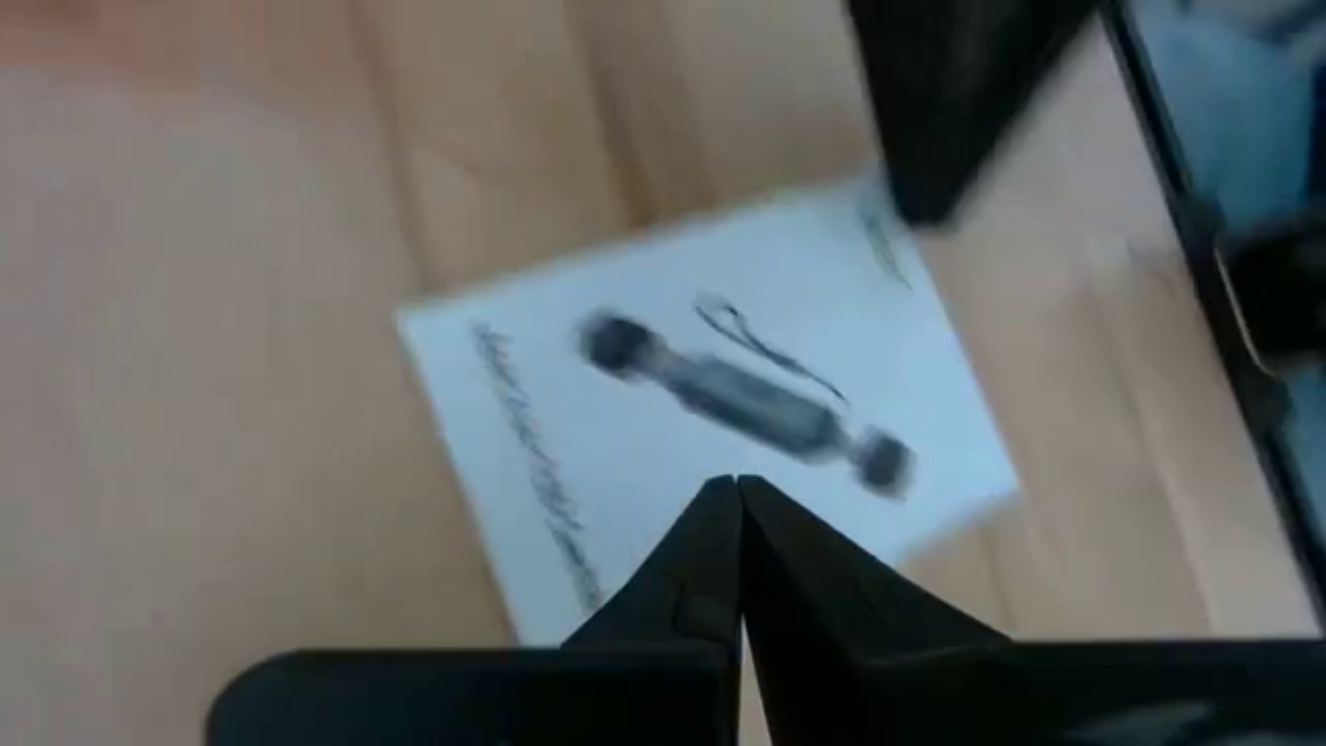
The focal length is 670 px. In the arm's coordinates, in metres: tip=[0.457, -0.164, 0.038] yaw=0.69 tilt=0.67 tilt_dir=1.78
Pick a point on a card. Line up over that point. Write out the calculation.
Card: pixel (705, 417)
Spot straight below the gripper: (664, 506)
Error right in the image ≈ 0.010 m
Error up in the image ≈ 0.019 m
Image right, in the arm's axes = (cos(yaw), sin(yaw)) = (cos(0.69), sin(0.69)) = (0.771, 0.637)
Image up, in the arm's axes = (-sin(yaw), cos(yaw)) = (-0.637, 0.771)
Move = error right × image right + error up × image up = 0.010 × (0.771, 0.637) + 0.019 × (-0.637, 0.771) = (-0.004, 0.021) m
Goal = tip + move = (0.457, -0.164) + (-0.004, 0.021) = (0.453, -0.143) m
Length of the move = √((-0.004)² + 0.021²) = 0.021 m
Lined up before the move (within 0.02 m)? 0.021 ≥ 0.02, so no
